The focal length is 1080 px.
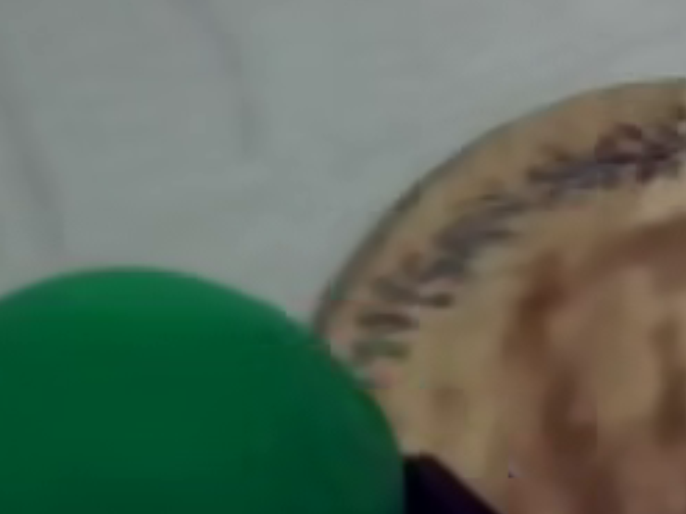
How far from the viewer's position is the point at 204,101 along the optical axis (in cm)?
40.6

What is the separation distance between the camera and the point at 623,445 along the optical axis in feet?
1.284

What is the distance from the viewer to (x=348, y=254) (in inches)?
15.74

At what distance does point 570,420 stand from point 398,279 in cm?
8.4

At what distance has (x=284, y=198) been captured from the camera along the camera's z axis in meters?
0.402

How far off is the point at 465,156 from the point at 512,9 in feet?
0.240

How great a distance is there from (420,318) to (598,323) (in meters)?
0.070

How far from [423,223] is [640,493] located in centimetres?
13.1

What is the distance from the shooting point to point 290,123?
0.409 meters

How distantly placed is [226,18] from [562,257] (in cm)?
16.0

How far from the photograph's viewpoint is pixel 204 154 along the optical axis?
40.2 centimetres

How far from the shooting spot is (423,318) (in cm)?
39.0

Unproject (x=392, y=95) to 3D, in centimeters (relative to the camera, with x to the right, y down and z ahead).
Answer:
(2.0, -6.2, 41.8)

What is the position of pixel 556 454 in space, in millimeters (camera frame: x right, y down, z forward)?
(80, 72, 387)

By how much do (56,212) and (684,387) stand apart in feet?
0.816

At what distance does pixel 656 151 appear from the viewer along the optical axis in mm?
421

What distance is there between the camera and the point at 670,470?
0.391 metres

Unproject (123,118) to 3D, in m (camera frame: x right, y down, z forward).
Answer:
(-0.083, -0.053, 0.400)
